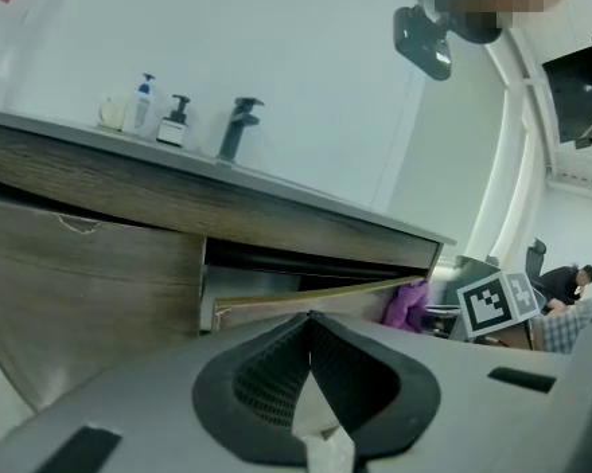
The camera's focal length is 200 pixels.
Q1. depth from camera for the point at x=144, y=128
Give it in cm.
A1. 45.6 centimeters from the camera.

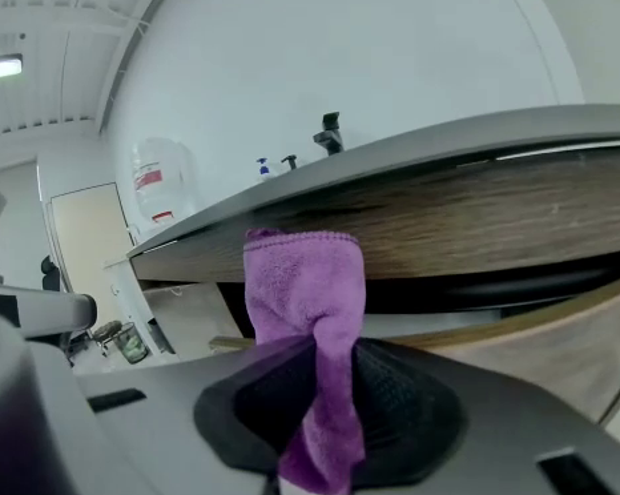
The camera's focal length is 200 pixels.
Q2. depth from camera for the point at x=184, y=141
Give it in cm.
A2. 92.7 centimeters from the camera.

